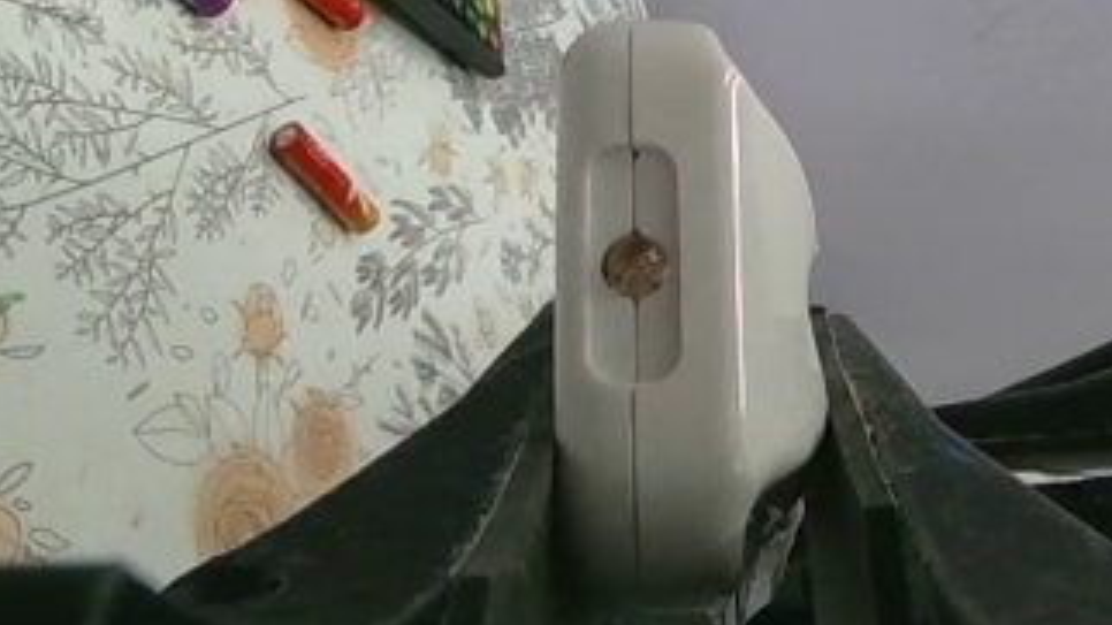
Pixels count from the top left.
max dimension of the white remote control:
5 cm
